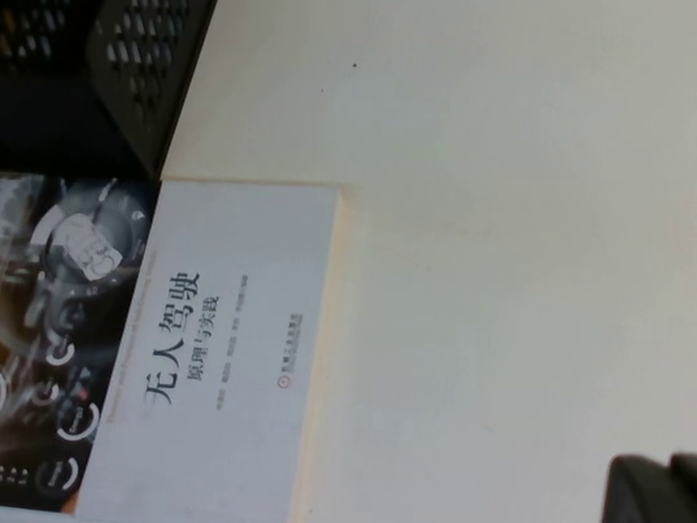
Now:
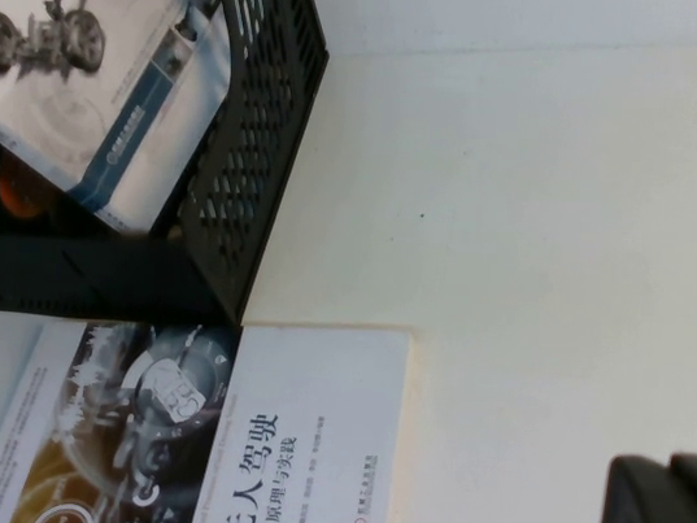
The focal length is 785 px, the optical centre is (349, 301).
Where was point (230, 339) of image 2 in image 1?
[147, 194]
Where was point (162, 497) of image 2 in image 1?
[78, 356]
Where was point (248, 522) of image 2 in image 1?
[169, 380]
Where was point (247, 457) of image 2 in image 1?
[167, 316]
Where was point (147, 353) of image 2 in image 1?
[57, 208]
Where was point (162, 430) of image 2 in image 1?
[76, 288]
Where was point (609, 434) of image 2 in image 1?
[535, 292]
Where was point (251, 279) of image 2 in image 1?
[170, 130]
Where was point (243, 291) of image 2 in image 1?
[161, 143]
